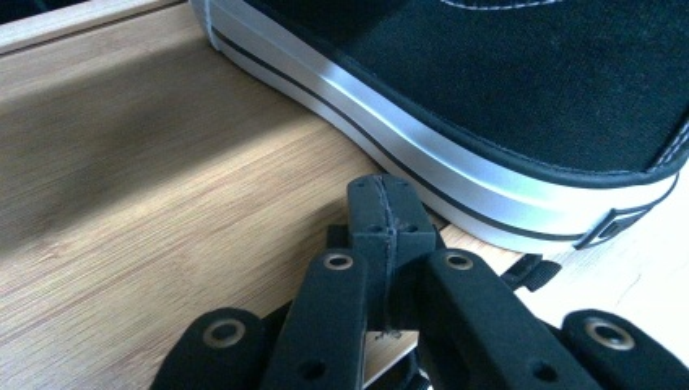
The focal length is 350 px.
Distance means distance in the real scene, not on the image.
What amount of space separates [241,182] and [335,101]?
4.3 cm

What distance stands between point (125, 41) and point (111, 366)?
0.503 ft

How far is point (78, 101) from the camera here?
0.148m

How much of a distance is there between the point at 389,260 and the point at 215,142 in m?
0.091

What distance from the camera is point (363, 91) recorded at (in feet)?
0.351

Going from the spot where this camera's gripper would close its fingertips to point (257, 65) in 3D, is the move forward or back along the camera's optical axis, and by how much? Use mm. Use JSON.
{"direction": "forward", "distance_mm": 33}

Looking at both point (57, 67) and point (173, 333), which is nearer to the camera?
point (173, 333)

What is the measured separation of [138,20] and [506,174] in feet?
0.643

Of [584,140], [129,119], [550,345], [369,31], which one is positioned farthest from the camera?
[129,119]

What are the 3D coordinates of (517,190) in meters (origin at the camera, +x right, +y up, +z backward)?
(0.043, 0.001, -0.087)

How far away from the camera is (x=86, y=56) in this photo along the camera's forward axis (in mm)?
165

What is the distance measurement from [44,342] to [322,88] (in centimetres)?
10.9

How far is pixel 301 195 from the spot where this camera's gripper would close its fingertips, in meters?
0.026

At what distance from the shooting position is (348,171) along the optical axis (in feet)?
0.417

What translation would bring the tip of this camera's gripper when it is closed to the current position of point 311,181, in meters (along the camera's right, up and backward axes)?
(-0.021, 0.012, -0.011)

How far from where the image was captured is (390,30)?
9.9 cm

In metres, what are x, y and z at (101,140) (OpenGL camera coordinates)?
(-0.094, 0.021, -0.135)

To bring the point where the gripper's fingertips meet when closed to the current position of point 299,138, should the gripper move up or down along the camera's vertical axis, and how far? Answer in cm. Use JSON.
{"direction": "up", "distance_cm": 2.9}

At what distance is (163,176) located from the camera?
0.126m

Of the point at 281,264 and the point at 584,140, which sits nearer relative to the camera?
the point at 584,140

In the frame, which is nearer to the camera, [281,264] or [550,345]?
[550,345]

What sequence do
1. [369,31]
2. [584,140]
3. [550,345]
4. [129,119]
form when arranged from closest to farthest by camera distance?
[550,345] → [584,140] → [369,31] → [129,119]

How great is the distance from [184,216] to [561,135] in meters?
0.111

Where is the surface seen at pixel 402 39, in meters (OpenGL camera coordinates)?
(0.016, 0.043, -0.097)

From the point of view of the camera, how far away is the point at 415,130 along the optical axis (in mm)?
99

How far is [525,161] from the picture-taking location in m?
0.084

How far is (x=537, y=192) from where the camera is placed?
0.279ft
